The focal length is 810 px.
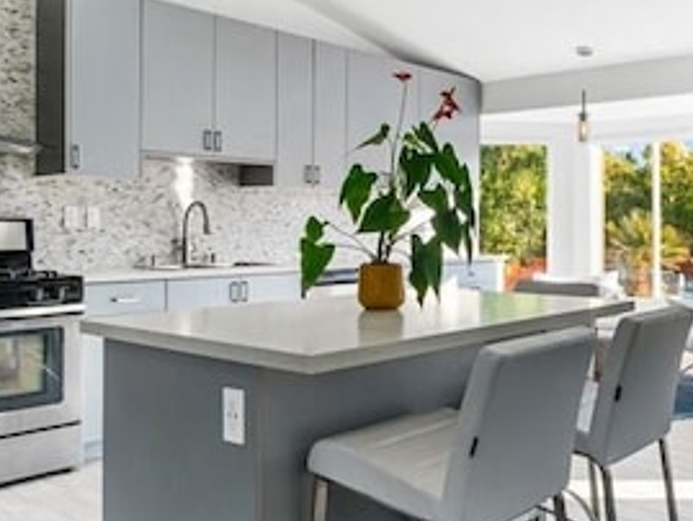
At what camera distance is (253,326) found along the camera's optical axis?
2.04 metres

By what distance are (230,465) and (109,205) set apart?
130 inches

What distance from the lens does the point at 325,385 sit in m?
2.02

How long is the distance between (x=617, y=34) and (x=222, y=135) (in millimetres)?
2662

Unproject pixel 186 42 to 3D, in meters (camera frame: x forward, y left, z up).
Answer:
(4.82, 0.88, 1.25)

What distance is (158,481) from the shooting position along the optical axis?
2.14 m

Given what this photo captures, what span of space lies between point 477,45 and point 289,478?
4.57 metres

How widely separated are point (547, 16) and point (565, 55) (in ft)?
2.08

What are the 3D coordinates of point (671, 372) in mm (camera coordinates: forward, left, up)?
(2188, -912, -315)

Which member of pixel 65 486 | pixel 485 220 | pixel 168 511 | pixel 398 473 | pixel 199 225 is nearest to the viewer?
pixel 398 473

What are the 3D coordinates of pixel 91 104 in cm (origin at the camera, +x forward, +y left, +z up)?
(447, 129, 82)

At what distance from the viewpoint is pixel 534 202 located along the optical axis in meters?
8.16

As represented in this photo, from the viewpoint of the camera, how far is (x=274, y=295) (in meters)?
5.02

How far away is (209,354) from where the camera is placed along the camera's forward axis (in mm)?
1826

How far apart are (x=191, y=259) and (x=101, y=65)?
1317 millimetres

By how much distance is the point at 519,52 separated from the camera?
5.85 m

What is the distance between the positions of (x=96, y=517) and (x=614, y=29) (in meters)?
4.10

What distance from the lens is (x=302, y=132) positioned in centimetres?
542

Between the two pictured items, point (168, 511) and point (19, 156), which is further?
point (19, 156)

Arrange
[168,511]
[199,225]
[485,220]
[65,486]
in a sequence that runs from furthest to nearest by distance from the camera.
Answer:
[485,220]
[199,225]
[65,486]
[168,511]

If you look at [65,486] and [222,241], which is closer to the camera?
[65,486]

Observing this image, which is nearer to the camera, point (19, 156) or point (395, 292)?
point (395, 292)

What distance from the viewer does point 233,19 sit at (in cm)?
505
